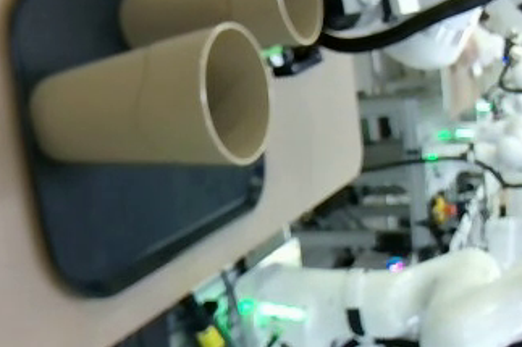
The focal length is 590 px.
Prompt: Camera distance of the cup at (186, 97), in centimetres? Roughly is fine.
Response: 32

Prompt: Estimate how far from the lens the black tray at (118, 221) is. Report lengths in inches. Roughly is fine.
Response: 19

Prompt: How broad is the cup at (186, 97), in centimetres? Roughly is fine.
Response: 7

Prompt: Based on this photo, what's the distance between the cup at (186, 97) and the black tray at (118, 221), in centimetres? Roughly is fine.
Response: 20

